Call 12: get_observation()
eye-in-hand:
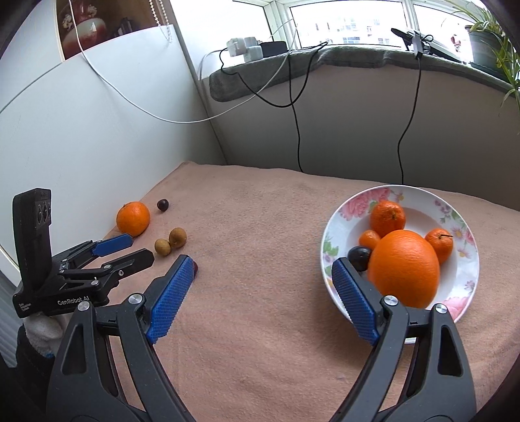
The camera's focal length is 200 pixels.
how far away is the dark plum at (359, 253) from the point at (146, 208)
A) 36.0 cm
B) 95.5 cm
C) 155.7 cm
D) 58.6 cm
A
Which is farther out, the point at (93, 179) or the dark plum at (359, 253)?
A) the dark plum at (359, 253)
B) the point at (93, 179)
B
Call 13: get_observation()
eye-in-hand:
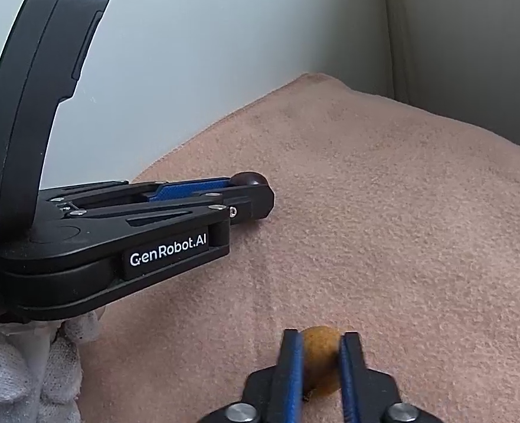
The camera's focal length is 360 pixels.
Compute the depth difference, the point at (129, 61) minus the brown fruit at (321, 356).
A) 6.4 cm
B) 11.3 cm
B
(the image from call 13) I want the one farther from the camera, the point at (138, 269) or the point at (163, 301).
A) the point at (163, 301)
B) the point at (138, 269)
A
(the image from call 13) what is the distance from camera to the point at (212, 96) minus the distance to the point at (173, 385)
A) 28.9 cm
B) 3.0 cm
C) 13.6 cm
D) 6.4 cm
C
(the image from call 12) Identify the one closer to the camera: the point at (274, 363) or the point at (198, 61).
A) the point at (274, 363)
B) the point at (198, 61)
A
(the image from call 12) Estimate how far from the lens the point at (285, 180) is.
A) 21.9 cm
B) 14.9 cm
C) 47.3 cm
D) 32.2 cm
D
